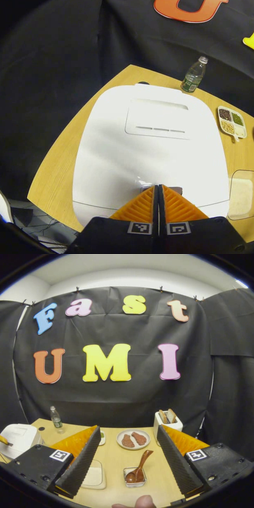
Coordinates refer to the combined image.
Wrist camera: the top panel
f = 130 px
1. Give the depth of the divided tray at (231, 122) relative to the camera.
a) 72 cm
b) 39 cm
b)
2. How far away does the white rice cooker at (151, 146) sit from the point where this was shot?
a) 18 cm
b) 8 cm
a)
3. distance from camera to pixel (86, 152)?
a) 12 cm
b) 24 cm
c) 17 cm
c)
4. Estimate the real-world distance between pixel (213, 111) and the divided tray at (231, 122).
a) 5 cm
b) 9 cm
b)
